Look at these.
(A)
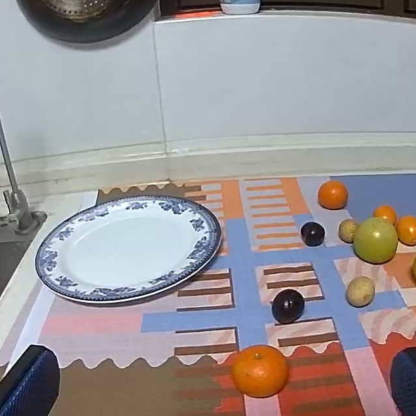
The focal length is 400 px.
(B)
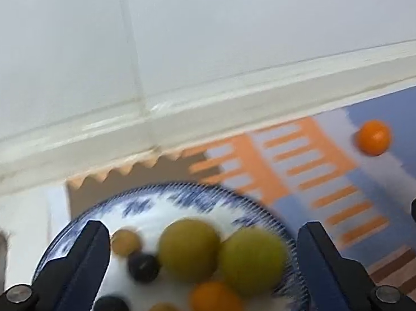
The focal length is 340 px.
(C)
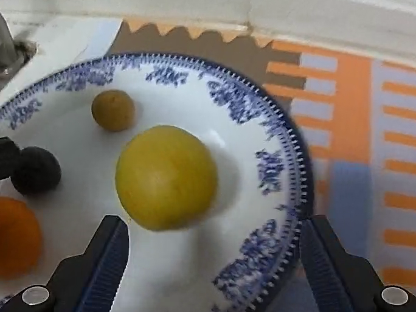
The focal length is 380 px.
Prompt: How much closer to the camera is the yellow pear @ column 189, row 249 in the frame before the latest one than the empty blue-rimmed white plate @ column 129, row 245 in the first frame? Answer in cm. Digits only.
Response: 23.7

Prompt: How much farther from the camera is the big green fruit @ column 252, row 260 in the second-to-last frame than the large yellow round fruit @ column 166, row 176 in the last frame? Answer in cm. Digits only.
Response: 5.1

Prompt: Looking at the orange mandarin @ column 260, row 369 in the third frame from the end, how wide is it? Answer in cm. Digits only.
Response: 4.3

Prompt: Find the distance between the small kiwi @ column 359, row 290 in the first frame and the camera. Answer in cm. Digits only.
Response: 35.2

